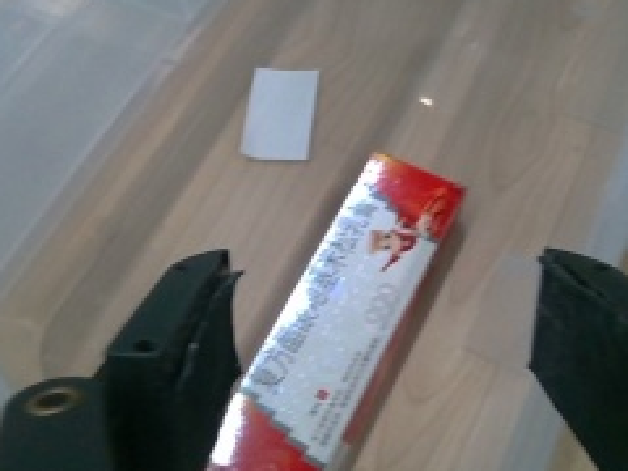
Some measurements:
Q1. Direction in the image for moving the white paper slip to the red carton located at (x=302, y=399)? Answer up or down.
A1. down

Q2. Is the white paper slip too wide to fit between the fingers when they open to 2 inches? Return a boolean.
A2. false

